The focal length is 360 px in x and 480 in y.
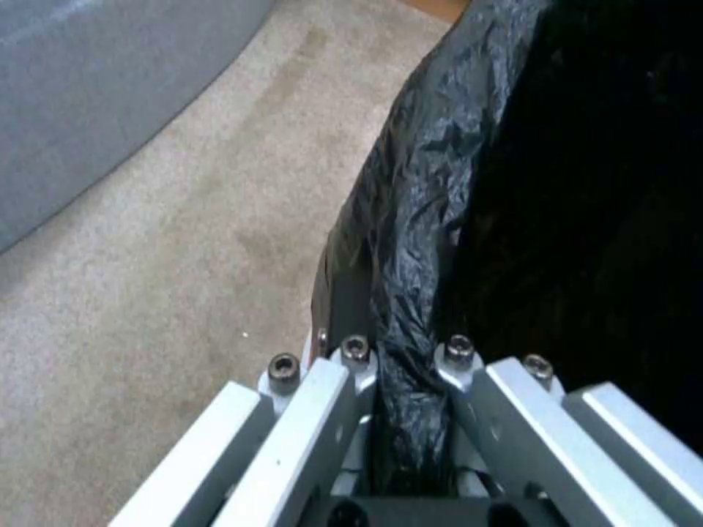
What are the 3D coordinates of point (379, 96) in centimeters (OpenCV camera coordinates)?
(5.3, -23.9, 68.2)

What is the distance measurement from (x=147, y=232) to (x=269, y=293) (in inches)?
7.15

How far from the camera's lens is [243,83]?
0.644m

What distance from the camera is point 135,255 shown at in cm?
46.8

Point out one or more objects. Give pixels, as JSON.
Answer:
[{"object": "black liner", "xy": [432, 184]}]

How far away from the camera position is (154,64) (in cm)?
51.0

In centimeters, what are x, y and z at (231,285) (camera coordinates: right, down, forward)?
(-15.7, 2.2, 46.8)

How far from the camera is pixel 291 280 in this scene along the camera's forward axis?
0.483 metres

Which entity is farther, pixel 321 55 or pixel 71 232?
pixel 321 55

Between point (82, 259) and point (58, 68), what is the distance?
0.172 m

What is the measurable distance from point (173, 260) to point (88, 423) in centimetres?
16.8

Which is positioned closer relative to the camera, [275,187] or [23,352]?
[23,352]

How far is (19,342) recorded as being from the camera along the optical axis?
401 millimetres

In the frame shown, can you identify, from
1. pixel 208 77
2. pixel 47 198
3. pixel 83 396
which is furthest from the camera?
pixel 208 77

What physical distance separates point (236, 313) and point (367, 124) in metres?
0.346

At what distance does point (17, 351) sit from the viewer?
397mm

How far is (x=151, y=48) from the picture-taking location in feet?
1.629

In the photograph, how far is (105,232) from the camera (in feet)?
1.563
